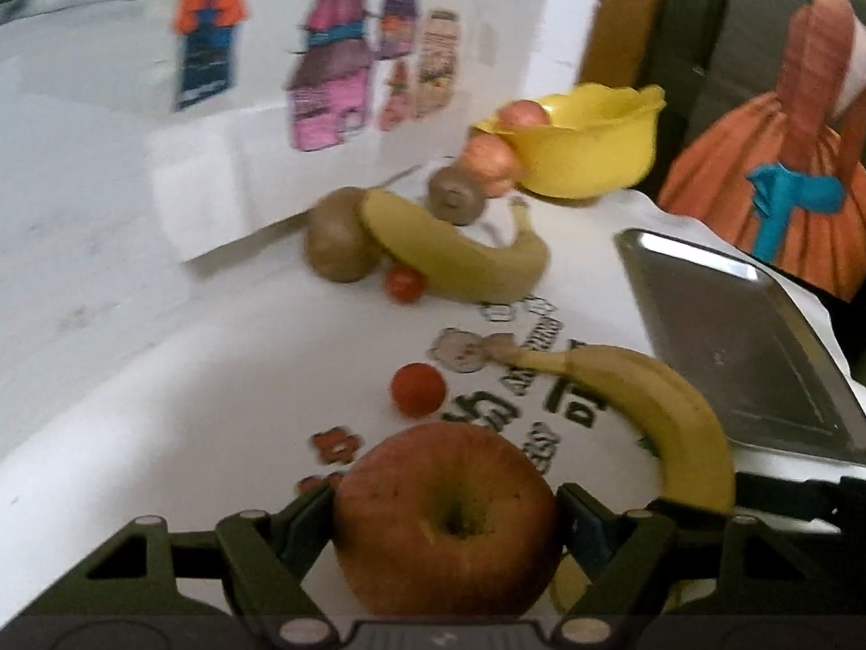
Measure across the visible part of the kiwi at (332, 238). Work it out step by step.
True size ~ 3.9 cm
Edges: (304, 247), (366, 229)
Apparent size = sqrt((366 - 304)**2 + (247 - 229)**2) = 65 px
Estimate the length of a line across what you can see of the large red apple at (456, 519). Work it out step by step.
True size ~ 6.0 cm
Edges: (335, 519), (557, 519)
Apparent size = 557 - 335 = 222 px
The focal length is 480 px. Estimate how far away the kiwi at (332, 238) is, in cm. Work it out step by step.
Distance = focal length * true size / apparent size = 480 * 3.9 / 65 = 28.8 cm
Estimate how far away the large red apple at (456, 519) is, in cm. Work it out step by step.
Distance = focal length * true size / apparent size = 480 * 6.0 / 222 = 13.0 cm
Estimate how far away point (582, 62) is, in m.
0.551
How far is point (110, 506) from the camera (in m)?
0.153
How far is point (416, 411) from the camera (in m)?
0.224
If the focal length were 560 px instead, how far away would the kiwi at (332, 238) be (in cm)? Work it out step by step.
Distance = focal length * true size / apparent size = 560 * 3.9 / 65 = 33.6 cm
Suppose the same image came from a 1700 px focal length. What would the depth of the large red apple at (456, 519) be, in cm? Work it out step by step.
Distance = focal length * true size / apparent size = 1700 * 6.0 / 222 = 45.9 cm
